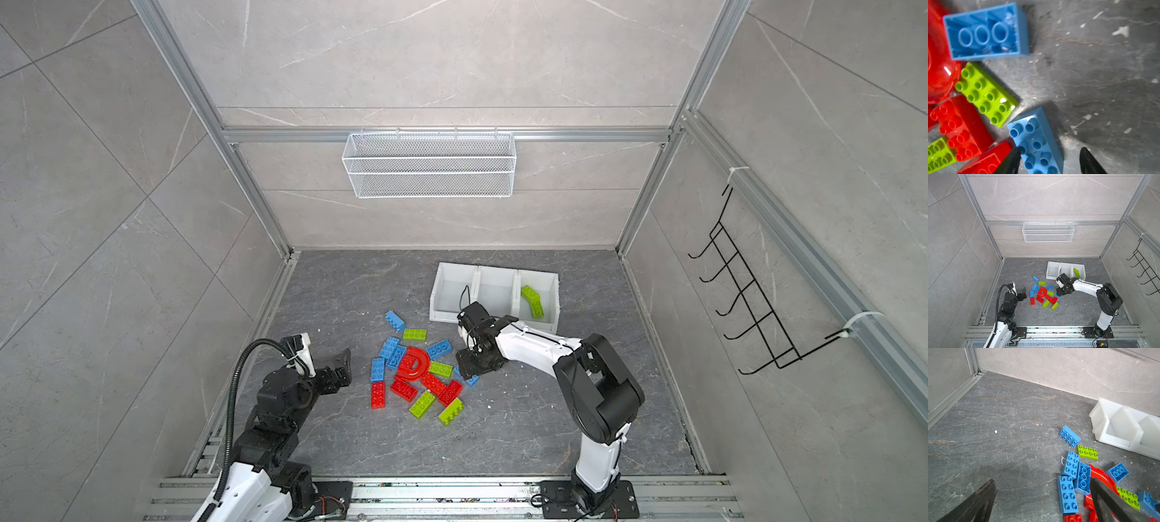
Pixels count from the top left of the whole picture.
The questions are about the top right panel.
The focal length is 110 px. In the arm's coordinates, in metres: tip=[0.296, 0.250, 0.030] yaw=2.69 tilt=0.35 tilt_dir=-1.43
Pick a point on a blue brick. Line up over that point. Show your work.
Blue brick: pixel (1037, 149)
Where the gripper would land: (1050, 150)
Error right in the image ~ -0.011 m
Error up in the image ~ 0.002 m
Image right, in the arm's axes = (cos(yaw), sin(yaw)) = (cos(2.69), sin(2.69)) = (-0.900, 0.436)
Image up, in the arm's axes = (-sin(yaw), cos(yaw)) = (-0.436, -0.900)
Move = error right * image right + error up * image up = -0.011 * (-0.900, 0.436) + 0.002 * (-0.436, -0.900) = (0.009, -0.007) m
New position = tip + move = (0.296, 0.250) + (0.009, -0.007) = (0.305, 0.243) m
Distance to move = sqrt(0.009**2 + (-0.007)**2) = 0.011 m
Lined up already (within 0.02 m)? 0.011 < 0.02, so yes
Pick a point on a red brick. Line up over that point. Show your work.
Red brick: pixel (984, 167)
Where the gripper would land: (1050, 150)
Error right in the image ~ -0.075 m
Error up in the image ~ -0.032 m
Image right, in the arm's axes = (cos(yaw), sin(yaw)) = (cos(2.69), sin(2.69)) = (-0.900, 0.436)
Image up, in the arm's axes = (-sin(yaw), cos(yaw)) = (-0.436, -0.900)
Move = error right * image right + error up * image up = -0.075 * (-0.900, 0.436) + (-0.032) * (-0.436, -0.900) = (0.081, -0.004) m
New position = tip + move = (0.296, 0.250) + (0.081, -0.004) = (0.377, 0.246) m
Distance to move = sqrt(0.081**2 + (-0.004)**2) = 0.081 m
Lined up already (within 0.02 m)? 0.081 >= 0.02, so no
